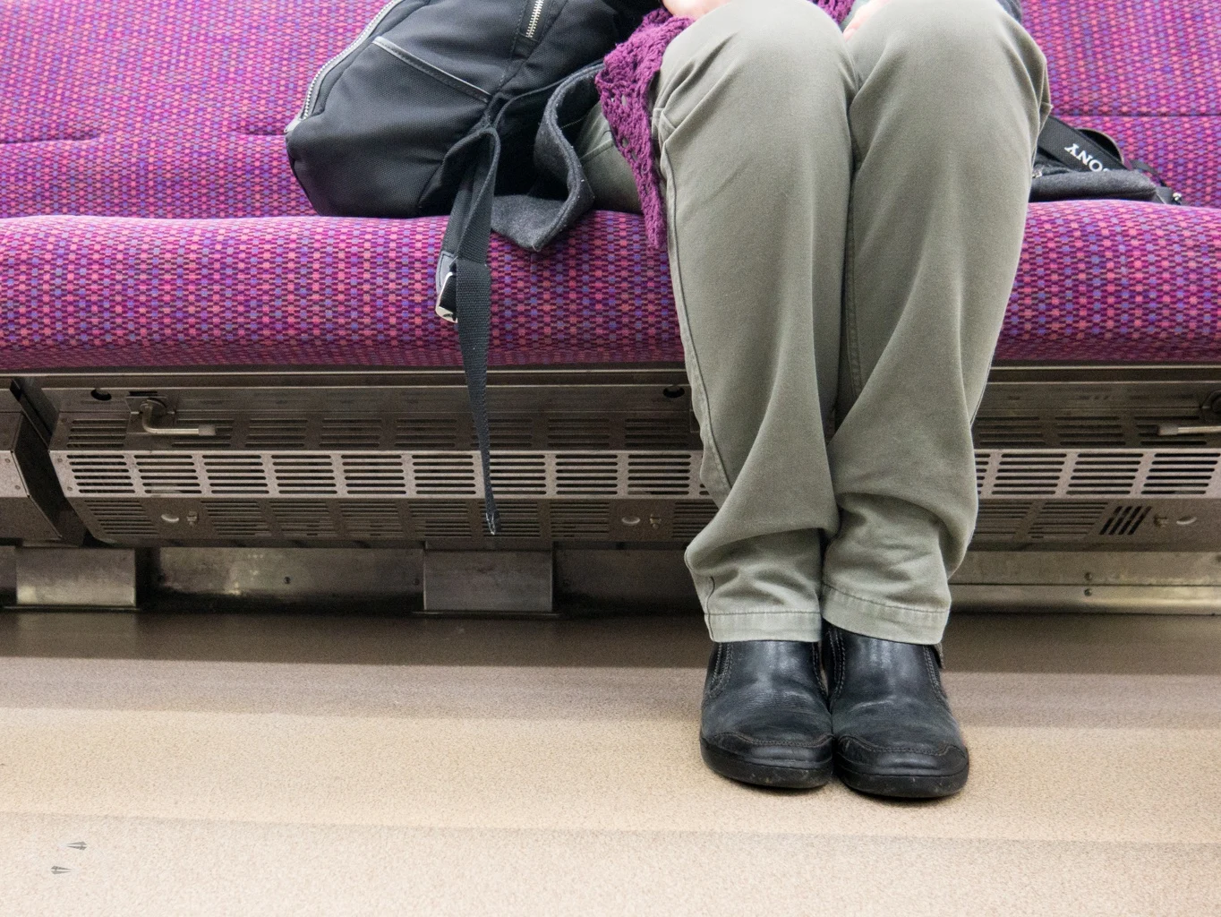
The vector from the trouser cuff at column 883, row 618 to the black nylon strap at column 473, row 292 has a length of 15.9 inches.
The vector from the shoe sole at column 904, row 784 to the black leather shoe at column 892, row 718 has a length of 1.8 inches.
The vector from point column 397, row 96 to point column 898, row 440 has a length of 20.4 inches.
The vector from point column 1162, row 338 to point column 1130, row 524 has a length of 11.3 inches.
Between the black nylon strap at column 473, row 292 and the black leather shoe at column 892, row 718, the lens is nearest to the black leather shoe.
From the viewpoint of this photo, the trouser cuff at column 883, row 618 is 33.9 inches away.
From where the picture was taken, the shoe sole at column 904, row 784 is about 31.6 inches away.
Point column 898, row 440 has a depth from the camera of 33.8 inches.
